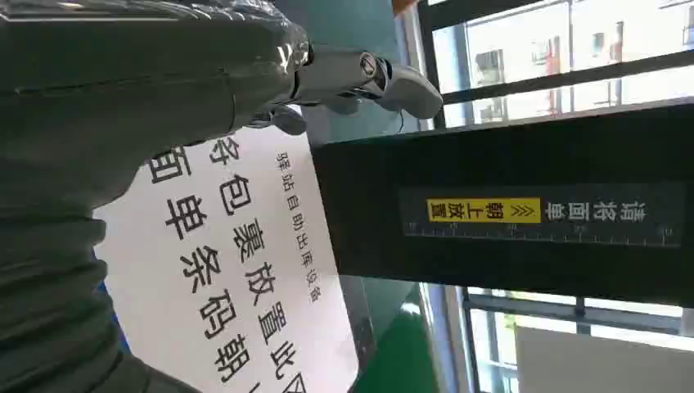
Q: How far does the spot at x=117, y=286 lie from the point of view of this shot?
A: 19.8 cm
